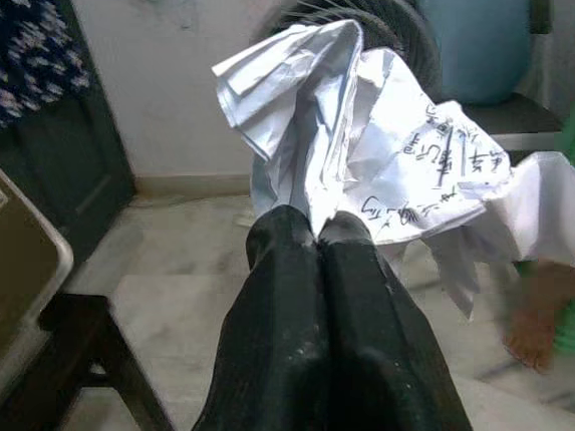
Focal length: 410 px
Can you tell how much farther the camera is from the point at x=183, y=317 than from the point at x=371, y=287?
(1) 8.3 inches
(2) 17.9 inches
(3) 38.8 inches

(3)

So how far away from us is the point at x=379, y=150 in this picture?
(1) 10.4 inches
(2) 2.2 inches
(3) 4.8 inches
(4) 1.0 inches

(3)

From this vantage point, how far off is the point at x=31, y=110?
(1) 163.9 inches
(2) 79.7 inches
(3) 18.8 inches
(4) 38.8 inches

(4)

What is the depth value of the point at x=521, y=374?
(1) 18.1 inches
(2) 35.6 inches

(2)

